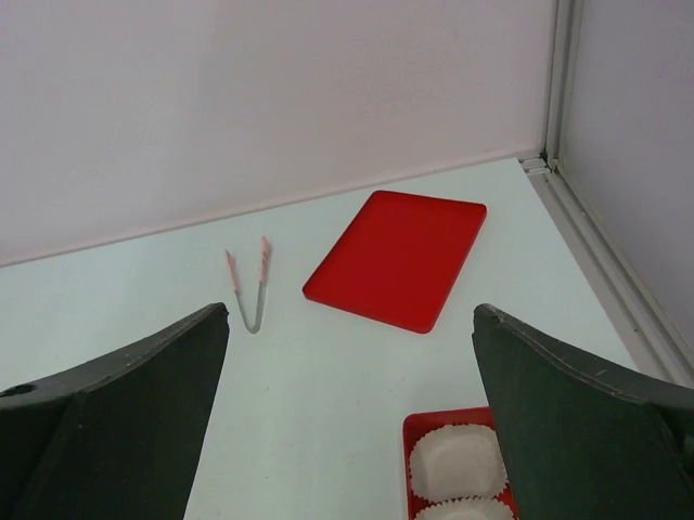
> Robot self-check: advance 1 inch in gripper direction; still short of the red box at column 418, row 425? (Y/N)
Y.
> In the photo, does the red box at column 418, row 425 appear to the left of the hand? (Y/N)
N.
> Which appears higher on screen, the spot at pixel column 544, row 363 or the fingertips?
The fingertips.
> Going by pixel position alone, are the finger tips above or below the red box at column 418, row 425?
Above.
